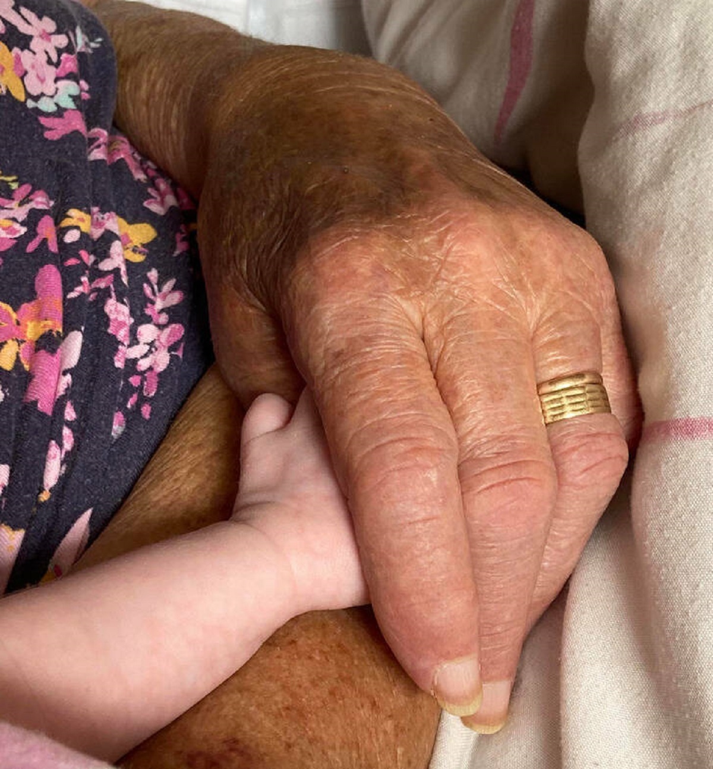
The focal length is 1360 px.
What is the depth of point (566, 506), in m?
0.364
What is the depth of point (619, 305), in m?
0.393
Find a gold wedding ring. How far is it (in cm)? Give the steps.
Position in the image: (573, 396)
Edge pixels: (539, 401), (605, 391)
Apparent size = sqrt((605 - 539)^2 + (401 - 391)^2) = 67 px
True size: about 1.8 cm
Depth = focal length * true size / apparent size = 1360 * 1.8 / 67 = 36.5 cm
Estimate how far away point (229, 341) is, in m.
0.421
